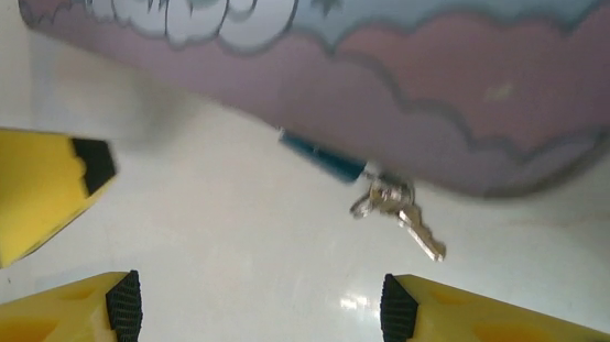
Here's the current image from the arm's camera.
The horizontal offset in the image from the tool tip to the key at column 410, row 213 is 5cm right.
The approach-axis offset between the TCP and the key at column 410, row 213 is 4cm.
